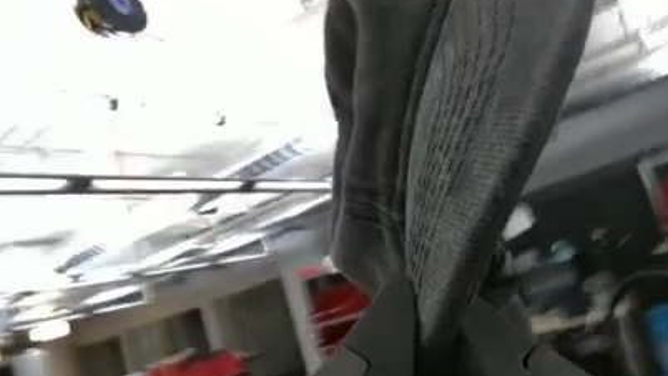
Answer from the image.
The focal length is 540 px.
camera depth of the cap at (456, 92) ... 10.0 cm.
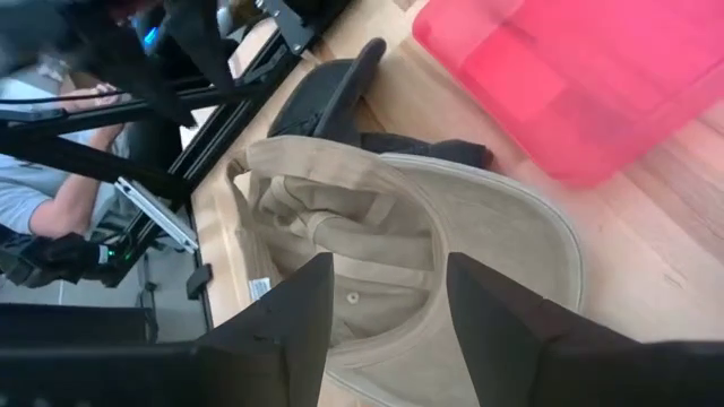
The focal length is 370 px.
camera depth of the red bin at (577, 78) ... 27.2 cm.
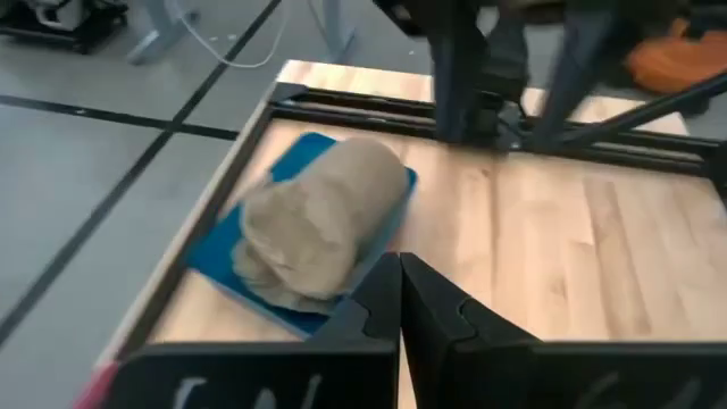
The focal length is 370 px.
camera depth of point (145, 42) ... 252.9 cm.
